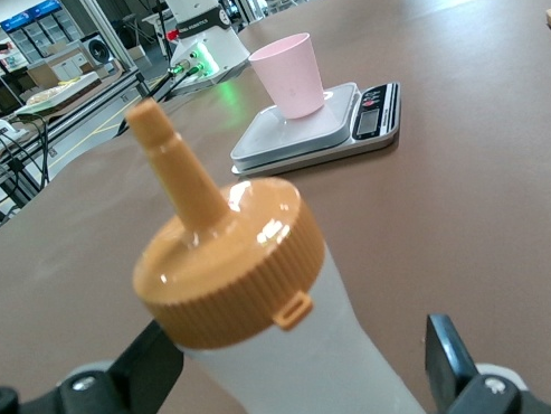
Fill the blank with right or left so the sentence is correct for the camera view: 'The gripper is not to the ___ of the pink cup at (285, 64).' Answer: left
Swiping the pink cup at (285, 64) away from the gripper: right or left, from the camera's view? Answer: left
